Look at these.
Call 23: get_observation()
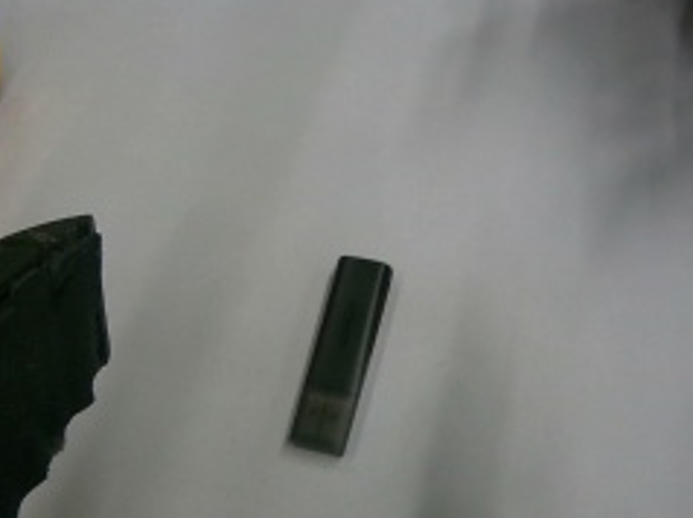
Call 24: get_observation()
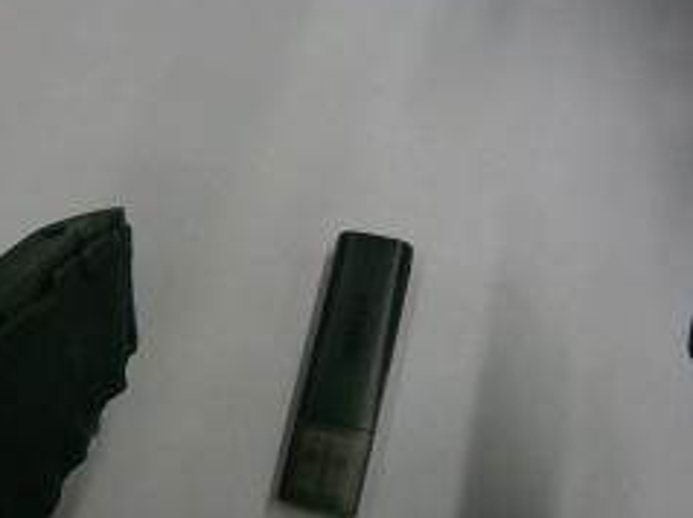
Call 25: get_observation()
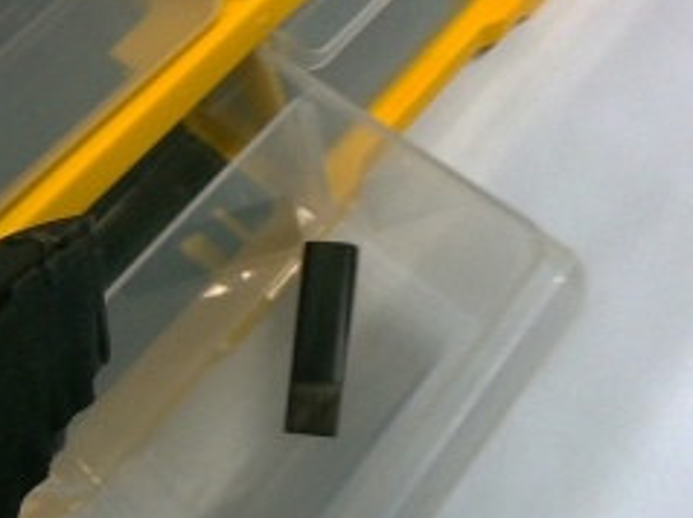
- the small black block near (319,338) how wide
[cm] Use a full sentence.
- The small black block near (319,338) has a width of 1.6 cm.
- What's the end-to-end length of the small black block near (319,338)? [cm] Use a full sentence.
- Taking its longest dimension, the small black block near (319,338) measures about 5.9 cm.
